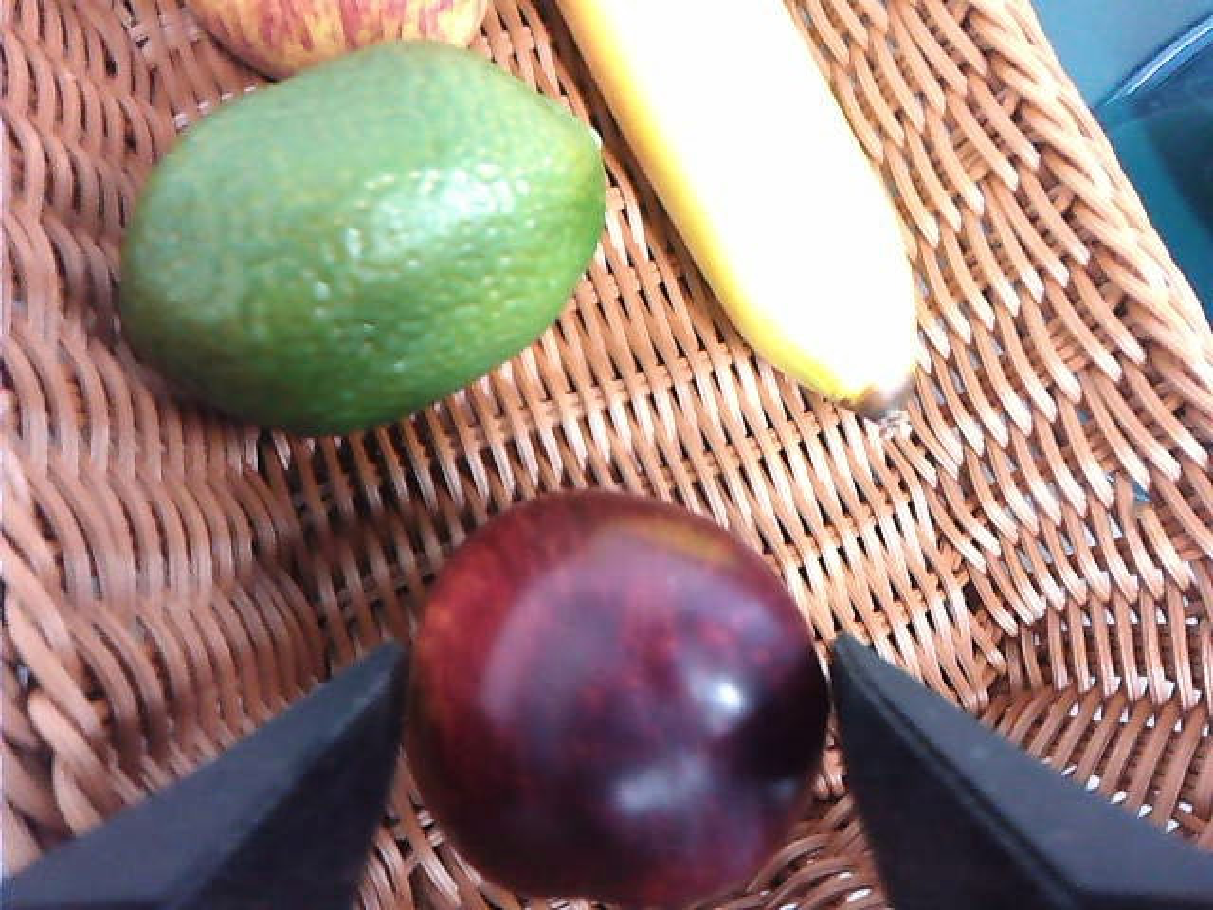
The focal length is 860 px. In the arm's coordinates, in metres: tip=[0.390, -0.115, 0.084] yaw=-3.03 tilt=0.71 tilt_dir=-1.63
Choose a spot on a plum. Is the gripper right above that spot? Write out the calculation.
Plum: pixel (616, 692)
Where the gripper would land: (627, 662)
Offset right in the picture ≈ -0.004 m
Offset up in the picture ≈ -0.005 m
Picture right, in the arm's axes = (cos(yaw), sin(yaw)) = (cos(-3.03), sin(-3.03)) = (-0.994, -0.111)
Picture up, in the arm's axes = (-sin(yaw), cos(yaw)) = (0.111, -0.994)
Move = offset right × picture right + offset up × picture up = -0.004 × (-0.994, -0.111) + (-0.005) × (0.111, -0.994) = (0.003, 0.005) m
Goal = tip + move = (0.390, -0.115) + (0.003, 0.005) = (0.393, -0.110) m
Distance to move = √(0.003² + 0.005²) = 0.006 m
Lined up (within 0.02 m)? 0.006 < 0.02, so yes
